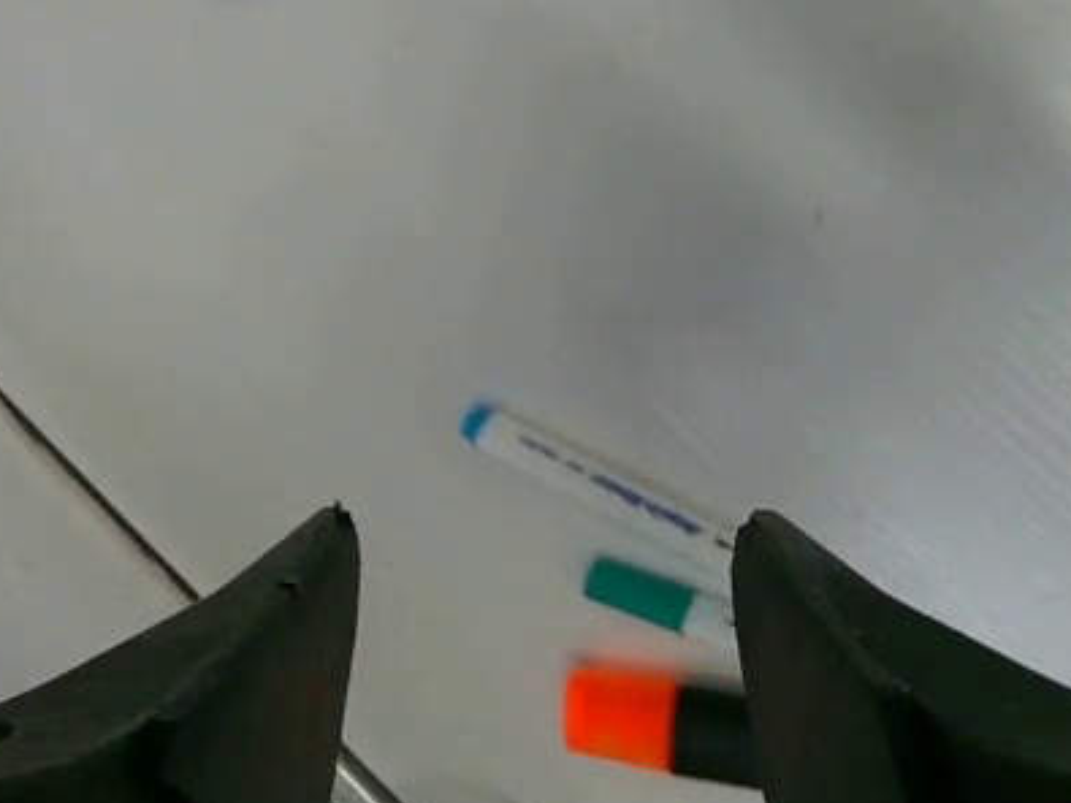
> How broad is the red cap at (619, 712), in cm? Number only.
3.2
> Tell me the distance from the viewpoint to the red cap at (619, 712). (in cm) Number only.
30.4
